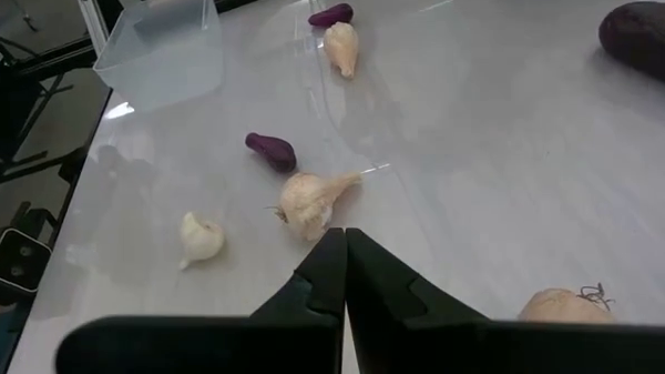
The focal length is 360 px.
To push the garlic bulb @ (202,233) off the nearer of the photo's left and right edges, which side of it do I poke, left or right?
Right.
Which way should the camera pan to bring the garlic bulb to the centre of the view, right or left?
Left.
